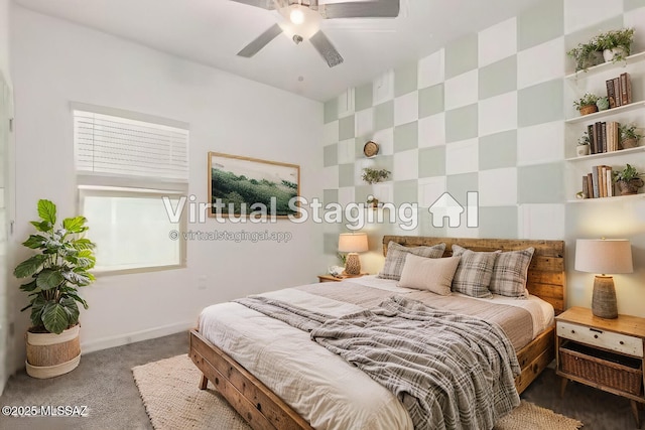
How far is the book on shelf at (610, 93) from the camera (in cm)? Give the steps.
Endpoints: (609, 79), (612, 108)
Actual size ≈ 21.4 cm
Size in the image = √((612 − 609)² + (108 − 79)²) = 29 px
Focal length ≈ 340 px
Distance from the camera = focal length × actual size / size in the image = 340 × 21.4 / 29 = 250.9 cm
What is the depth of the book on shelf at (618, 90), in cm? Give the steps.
Endpoints: (617, 77), (618, 106)
Actual size ≈ 21.3 cm
Size in the image = √((618 − 617)² + (106 − 77)²) = 29 px
Distance from the camera = focal length × actual size / size in the image = 340 × 21.3 / 29 = 249.7 cm
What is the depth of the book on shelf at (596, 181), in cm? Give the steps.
Endpoints: (596, 166), (596, 197)
Actual size ≈ 24.0 cm
Size in the image = 197 − 166 = 31 px
Distance from the camera = focal length × actual size / size in the image = 340 × 24.0 / 31 = 263.2 cm
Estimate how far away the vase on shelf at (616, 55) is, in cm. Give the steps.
Endpoints: (603, 57), (626, 52)
Actual size ≈ 17.8 cm
Size in the image = √((626 − 603)² + (57 − 52)²) = 24 px
Distance from the camera = focal length × actual size / size in the image = 340 × 17.8 / 24 = 252.2 cm
